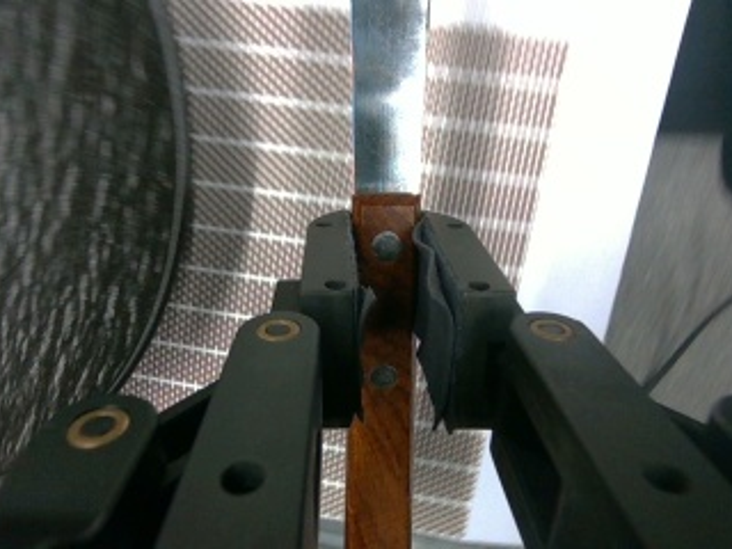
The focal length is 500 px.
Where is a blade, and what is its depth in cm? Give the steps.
Pixel: (385, 145)
Opposite edges: (355, 97), (422, 97)
Apparent size = 422 − 355 = 67 px
Actual size ≈ 1.3 cm
Depth = focal length × actual size ÷ apparent size = 500 × 1.3 ÷ 67 = 9.7 cm
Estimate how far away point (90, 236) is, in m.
0.14
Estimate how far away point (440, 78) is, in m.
0.13
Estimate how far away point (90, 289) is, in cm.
13.9
